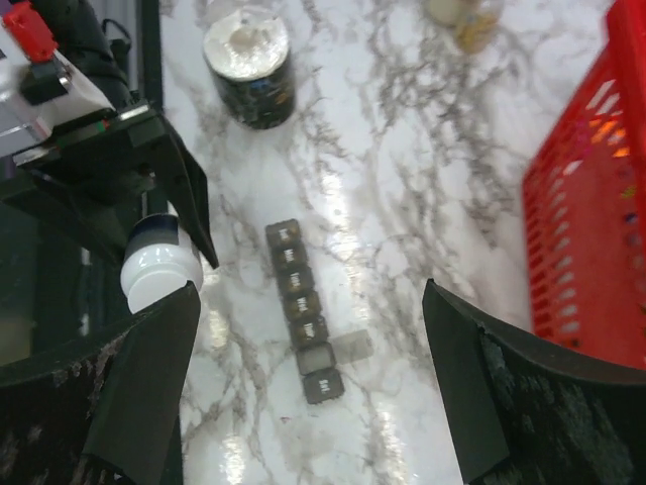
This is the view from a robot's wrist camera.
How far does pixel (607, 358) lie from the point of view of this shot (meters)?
0.282 meters

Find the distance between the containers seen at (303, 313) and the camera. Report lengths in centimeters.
42.3 centimeters

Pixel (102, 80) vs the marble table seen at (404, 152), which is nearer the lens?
pixel (102, 80)

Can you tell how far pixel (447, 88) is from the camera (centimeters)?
53.9 centimeters

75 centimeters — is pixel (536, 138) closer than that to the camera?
yes

